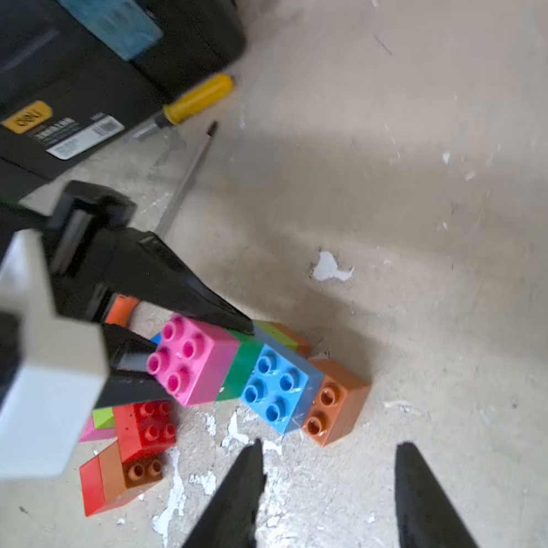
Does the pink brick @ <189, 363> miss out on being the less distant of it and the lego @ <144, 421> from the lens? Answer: no
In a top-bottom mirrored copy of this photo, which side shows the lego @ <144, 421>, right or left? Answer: left
